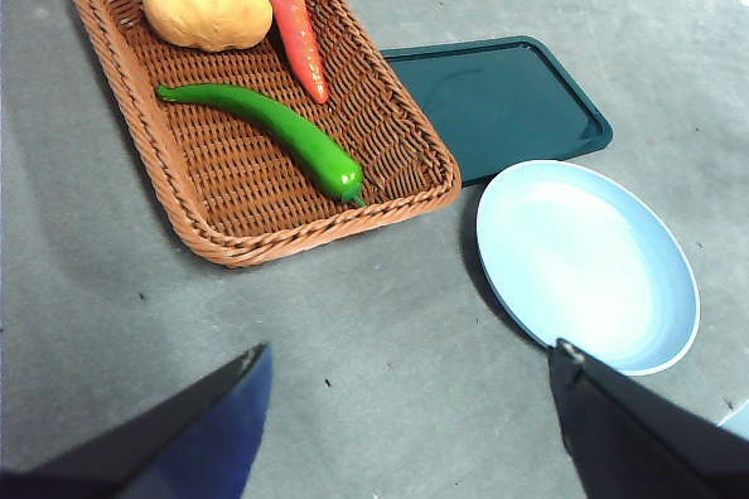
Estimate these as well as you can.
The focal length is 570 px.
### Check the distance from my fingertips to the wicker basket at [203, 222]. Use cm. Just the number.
21.5

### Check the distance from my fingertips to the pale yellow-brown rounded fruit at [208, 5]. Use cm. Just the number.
37.9

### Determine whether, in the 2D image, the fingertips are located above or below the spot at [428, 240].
below

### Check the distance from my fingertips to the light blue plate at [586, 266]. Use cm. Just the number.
37.9

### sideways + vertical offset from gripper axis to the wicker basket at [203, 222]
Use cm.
left 11.3, down 2.6

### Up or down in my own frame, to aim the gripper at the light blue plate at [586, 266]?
down

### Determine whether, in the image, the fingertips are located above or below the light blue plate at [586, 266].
below

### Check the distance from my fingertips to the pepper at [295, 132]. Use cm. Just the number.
30.9

